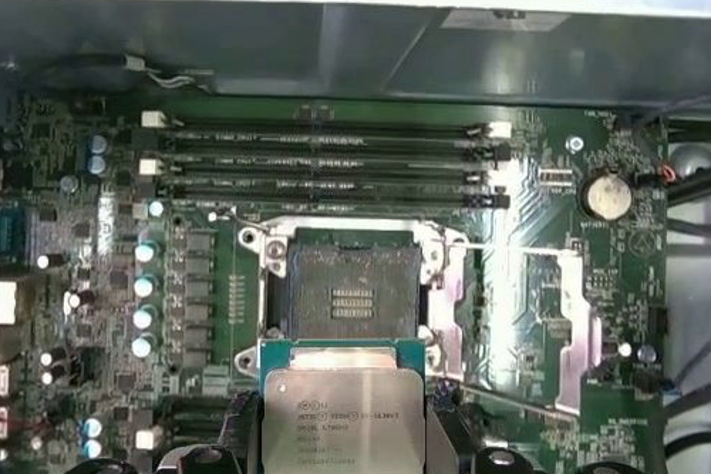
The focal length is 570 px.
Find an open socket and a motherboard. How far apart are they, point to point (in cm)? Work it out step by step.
Open socket: pixel (353, 293), depth ≈ 25.2 cm
Motherboard: pixel (71, 256), depth ≈ 25.4 cm
Offset across the image ≈ 12.8 cm
Depth offset = 25.4 - 25.2 = 0.2 cm
Distance = sqrt(offset across the image^2 + depth offset^2) = sqrt(12.8^2 + 0.2^2) = 12.8 cm
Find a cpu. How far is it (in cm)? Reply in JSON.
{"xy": [343, 439], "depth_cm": 14.9}
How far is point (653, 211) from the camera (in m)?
0.257
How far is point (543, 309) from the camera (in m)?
0.255
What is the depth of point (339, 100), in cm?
25.5
